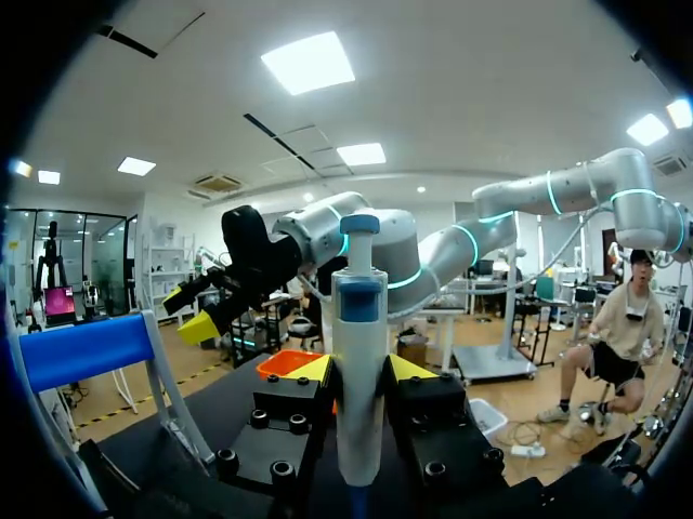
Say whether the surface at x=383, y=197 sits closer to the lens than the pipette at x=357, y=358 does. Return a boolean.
False
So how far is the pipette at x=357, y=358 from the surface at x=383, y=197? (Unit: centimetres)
About 510.4 cm.
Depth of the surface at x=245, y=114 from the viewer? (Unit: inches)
Estimated at 68.1 in.
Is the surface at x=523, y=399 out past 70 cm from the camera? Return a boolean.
True
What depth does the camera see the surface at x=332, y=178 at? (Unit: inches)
Roughly 151.2 in.
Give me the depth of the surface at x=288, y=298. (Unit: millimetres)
The depth is 2399 mm.
